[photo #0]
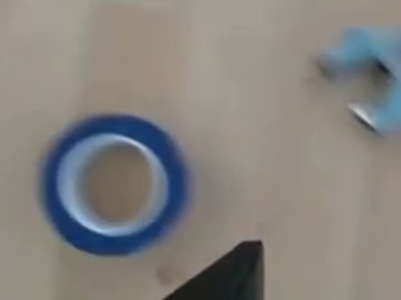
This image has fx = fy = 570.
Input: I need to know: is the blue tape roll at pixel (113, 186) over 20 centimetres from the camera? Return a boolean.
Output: True
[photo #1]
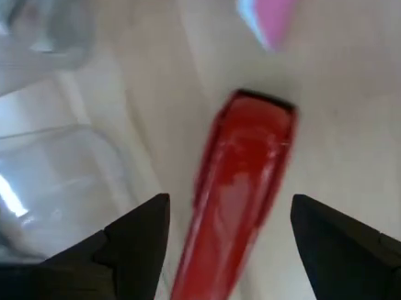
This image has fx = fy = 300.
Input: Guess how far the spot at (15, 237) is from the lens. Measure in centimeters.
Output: ~27.7 centimetres.
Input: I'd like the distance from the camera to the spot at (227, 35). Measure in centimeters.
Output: ~16.1 centimetres.
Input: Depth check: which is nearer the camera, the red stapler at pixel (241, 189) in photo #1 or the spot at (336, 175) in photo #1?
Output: The red stapler at pixel (241, 189) in photo #1.
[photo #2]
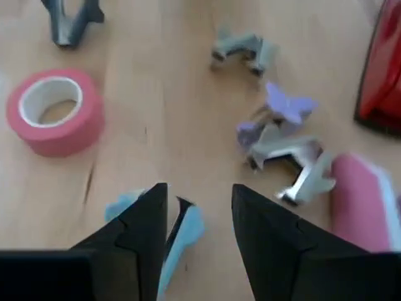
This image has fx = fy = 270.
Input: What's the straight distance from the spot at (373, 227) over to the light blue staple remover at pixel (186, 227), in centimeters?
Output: ~9.2 centimetres.
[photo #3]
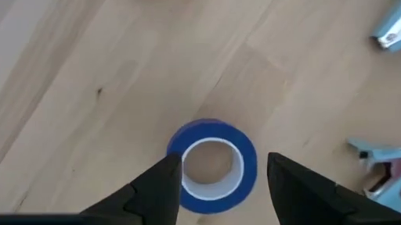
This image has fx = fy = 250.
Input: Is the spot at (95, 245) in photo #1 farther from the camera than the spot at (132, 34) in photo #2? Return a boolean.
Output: False
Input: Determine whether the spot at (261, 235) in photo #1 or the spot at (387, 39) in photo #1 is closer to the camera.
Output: The spot at (387, 39) in photo #1.
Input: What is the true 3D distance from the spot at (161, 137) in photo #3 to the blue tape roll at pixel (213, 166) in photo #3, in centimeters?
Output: ~4.4 centimetres.
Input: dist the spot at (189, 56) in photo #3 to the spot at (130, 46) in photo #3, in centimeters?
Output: ~4.1 centimetres.
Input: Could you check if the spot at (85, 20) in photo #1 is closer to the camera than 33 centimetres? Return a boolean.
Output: True
